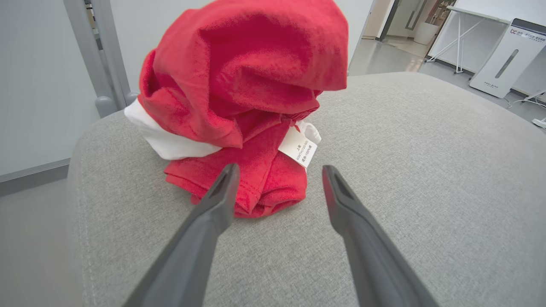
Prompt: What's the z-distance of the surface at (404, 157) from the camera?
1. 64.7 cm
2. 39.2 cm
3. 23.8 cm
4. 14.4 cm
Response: 3

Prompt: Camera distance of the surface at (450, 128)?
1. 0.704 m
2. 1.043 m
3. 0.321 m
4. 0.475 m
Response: 3

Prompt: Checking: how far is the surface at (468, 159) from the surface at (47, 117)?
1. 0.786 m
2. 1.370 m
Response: 1

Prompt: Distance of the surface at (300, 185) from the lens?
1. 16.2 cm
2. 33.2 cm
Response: 1

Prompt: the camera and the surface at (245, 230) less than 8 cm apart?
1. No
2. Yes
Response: 1

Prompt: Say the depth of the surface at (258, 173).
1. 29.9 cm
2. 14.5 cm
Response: 2

